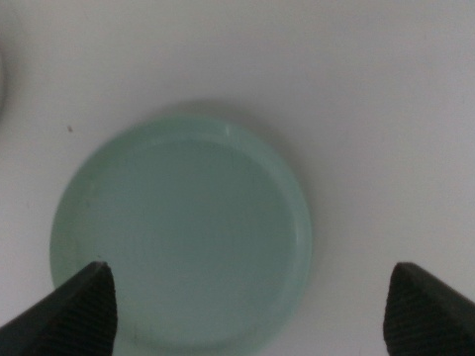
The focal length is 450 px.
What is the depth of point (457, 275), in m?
0.288
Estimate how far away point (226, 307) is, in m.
0.302
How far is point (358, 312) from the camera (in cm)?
29.3
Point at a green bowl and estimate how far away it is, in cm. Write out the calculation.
Location: (182, 207)
Endpoints: (51, 235), (311, 235)
Apparent span = 311 − 51 = 260 px
Real span ≈ 18.9 cm
Depth = focal length × real span / apparent span = 450 × 18.9 / 260 = 32.7 cm
